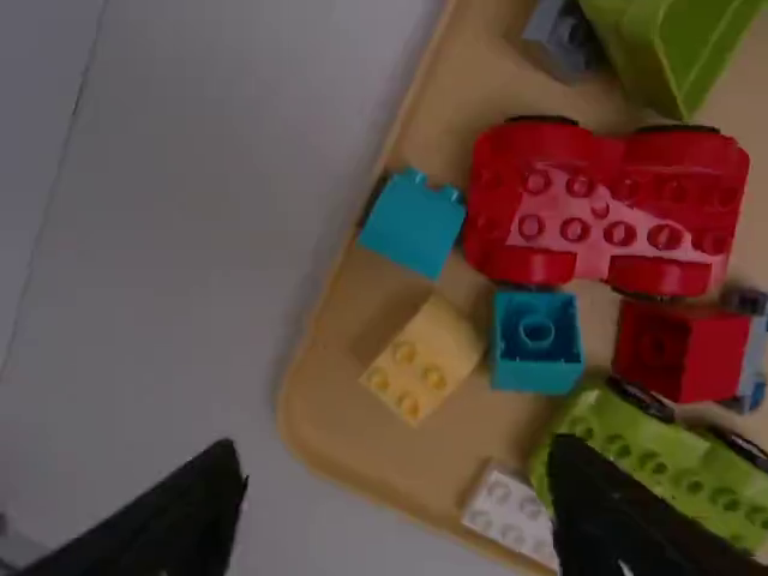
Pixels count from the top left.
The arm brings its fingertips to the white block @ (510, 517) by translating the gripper 5.3 cm right, 11.5 cm down and 7.7 cm forward.
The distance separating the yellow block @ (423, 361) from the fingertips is 10.0 cm.
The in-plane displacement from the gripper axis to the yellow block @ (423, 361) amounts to 1.1 cm right and 3.8 cm down.
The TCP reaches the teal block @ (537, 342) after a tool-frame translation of 5.5 cm right, 2.5 cm down and 8.4 cm forward.
